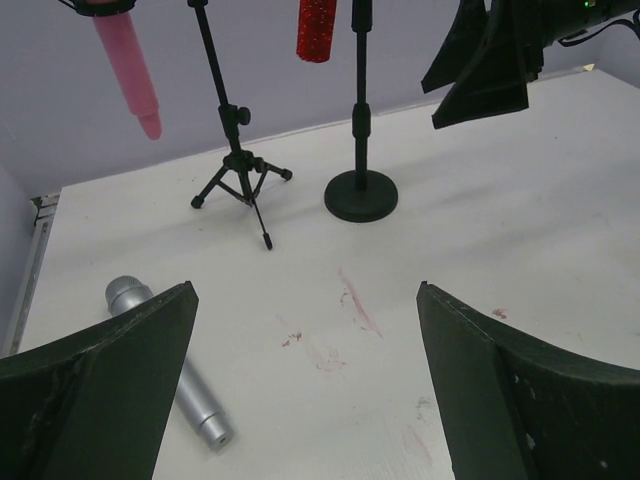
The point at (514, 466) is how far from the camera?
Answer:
7.6 cm
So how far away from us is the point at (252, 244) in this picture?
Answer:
54.3 cm
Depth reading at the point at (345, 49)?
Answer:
68.1 cm
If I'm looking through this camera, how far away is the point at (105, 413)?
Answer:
8.9 cm
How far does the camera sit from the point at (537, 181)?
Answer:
59.5 cm
